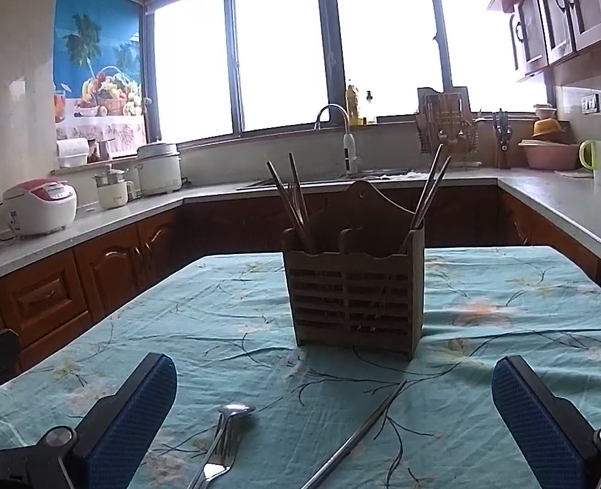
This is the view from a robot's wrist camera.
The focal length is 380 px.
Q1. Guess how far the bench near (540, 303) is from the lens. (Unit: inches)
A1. 17.3 in

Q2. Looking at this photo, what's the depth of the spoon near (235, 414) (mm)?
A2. 318 mm

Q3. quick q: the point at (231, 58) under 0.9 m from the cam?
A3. Nope

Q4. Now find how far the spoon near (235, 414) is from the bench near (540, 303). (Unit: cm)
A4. 41.1 cm

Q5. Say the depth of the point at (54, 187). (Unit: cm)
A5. 127.0 cm

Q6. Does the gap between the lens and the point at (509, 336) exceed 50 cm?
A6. Nope

